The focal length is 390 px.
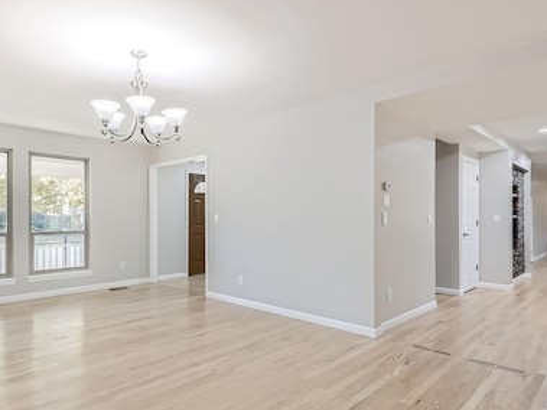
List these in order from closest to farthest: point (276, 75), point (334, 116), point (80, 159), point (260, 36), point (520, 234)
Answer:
point (260, 36) → point (276, 75) → point (334, 116) → point (80, 159) → point (520, 234)

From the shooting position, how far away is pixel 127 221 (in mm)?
6798

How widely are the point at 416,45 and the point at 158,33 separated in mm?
1902

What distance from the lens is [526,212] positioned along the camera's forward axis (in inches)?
329

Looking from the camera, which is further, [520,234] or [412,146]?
[520,234]

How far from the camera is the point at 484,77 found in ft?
10.7

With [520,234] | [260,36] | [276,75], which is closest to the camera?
[260,36]

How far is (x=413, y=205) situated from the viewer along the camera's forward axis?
4.92 metres

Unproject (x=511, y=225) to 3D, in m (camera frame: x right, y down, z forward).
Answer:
(3.97, 0.37, 6.97)

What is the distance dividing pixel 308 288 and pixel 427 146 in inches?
96.0

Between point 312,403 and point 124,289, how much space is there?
4.66 metres

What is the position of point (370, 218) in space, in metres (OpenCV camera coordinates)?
(0.95, 0.15, 4.05)

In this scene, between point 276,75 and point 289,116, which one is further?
point 289,116

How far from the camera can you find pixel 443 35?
2941mm

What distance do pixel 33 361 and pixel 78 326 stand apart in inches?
41.2

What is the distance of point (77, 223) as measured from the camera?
6.26 metres

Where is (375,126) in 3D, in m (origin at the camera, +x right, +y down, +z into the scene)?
(1.00, -0.78, 4.06)

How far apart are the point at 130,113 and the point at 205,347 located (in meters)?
3.04

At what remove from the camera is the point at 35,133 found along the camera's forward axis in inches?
224

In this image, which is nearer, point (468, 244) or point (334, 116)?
point (334, 116)

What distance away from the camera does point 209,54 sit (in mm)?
3166

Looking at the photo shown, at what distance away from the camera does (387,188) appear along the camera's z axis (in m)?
4.39

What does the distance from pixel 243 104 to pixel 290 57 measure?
1411 mm
